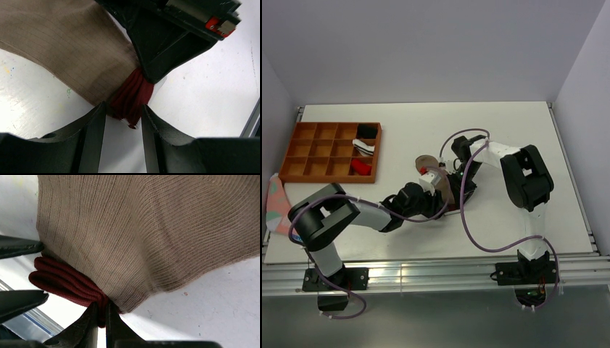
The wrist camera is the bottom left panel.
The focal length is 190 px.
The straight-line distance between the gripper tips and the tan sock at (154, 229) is 87 mm.
